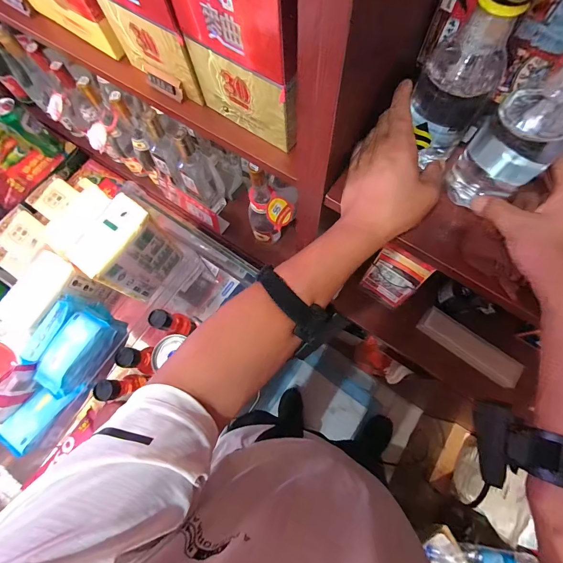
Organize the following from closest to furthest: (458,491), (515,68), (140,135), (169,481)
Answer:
(169,481) → (515,68) → (140,135) → (458,491)

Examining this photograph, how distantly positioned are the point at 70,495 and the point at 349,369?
1234mm

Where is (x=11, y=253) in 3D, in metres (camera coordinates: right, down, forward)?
(-0.361, -0.037, 0.417)

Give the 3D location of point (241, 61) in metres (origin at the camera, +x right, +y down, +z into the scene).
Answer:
(-0.038, -0.209, 0.297)

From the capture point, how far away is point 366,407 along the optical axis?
1.263 m

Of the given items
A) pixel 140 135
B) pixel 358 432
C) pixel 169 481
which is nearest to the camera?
pixel 169 481

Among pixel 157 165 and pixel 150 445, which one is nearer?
pixel 150 445

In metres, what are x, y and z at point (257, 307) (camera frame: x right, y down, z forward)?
(-0.022, 0.024, 0.290)

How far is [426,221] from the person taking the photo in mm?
360

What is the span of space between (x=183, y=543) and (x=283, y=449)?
0.180m

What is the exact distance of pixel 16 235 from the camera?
41.0cm

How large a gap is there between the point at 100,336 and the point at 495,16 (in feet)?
1.508

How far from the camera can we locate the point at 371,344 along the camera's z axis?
1073 millimetres

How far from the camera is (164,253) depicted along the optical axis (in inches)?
15.89

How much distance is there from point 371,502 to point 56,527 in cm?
28.0

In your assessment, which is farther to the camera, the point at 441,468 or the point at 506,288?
the point at 441,468

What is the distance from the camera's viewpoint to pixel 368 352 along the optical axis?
107.7 cm

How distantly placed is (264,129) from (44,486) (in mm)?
373

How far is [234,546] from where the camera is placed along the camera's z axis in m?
0.220

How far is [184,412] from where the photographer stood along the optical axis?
0.806 feet

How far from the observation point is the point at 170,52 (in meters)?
0.350

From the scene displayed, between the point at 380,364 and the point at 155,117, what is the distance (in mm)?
949

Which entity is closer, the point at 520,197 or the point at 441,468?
the point at 520,197
